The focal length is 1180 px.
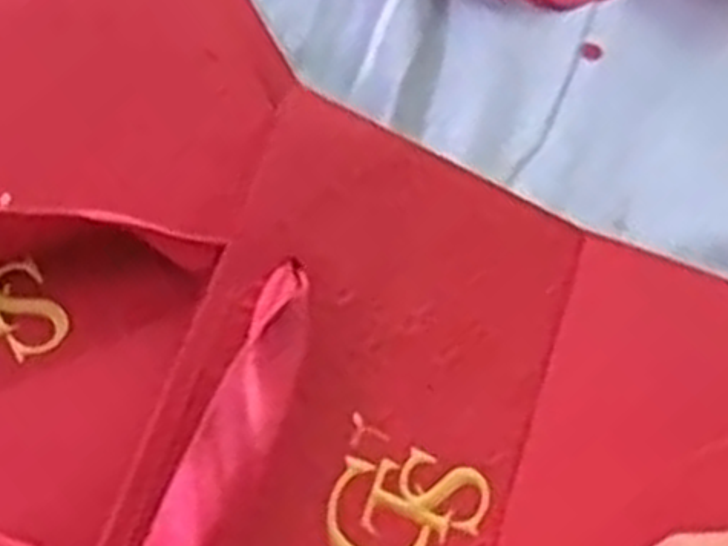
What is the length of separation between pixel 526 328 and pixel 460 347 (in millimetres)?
15

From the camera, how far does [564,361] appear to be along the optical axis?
9.63 inches

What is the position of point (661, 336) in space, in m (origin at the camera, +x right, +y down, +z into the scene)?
(0.061, 0.013, 0.250)

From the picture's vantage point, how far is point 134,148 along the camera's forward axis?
236 millimetres

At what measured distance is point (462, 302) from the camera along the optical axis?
0.786 feet

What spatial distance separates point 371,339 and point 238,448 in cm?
3.6

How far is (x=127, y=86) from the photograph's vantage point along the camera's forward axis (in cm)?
24.4

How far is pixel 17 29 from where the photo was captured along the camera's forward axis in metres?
0.250

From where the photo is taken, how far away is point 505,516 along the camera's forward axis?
0.757 feet

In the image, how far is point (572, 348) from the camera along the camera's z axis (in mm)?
246

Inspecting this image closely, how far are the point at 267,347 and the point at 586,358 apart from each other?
6.9cm

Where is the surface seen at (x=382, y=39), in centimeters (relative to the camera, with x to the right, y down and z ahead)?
(0.4, -5.5, 27.9)

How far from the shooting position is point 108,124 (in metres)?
0.238

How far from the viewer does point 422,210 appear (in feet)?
0.789

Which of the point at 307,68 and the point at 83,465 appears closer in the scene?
the point at 83,465

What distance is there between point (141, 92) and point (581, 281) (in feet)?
0.327

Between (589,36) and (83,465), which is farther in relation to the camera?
(589,36)

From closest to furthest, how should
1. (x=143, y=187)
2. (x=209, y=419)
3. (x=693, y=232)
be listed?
(x=209, y=419) < (x=143, y=187) < (x=693, y=232)

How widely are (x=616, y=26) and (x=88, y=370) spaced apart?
159 millimetres

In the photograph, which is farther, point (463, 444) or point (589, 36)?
point (589, 36)

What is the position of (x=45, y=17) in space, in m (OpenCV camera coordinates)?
(-0.070, -0.056, 0.253)

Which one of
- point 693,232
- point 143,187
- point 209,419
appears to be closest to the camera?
point 209,419
